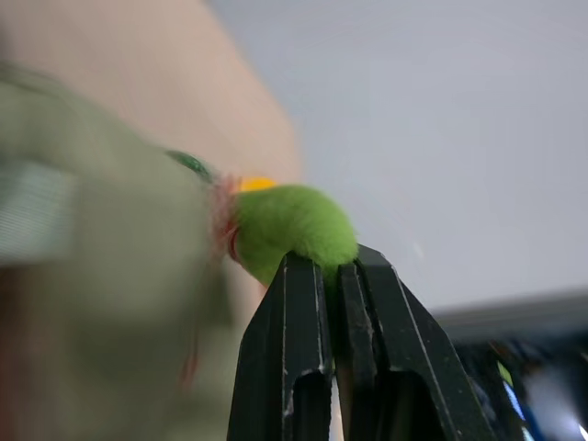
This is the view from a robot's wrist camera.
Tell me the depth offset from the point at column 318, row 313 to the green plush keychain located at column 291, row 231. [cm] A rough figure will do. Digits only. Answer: 2
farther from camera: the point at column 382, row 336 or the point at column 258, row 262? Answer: point at column 258, row 262
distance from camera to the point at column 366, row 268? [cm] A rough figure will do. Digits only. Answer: 7
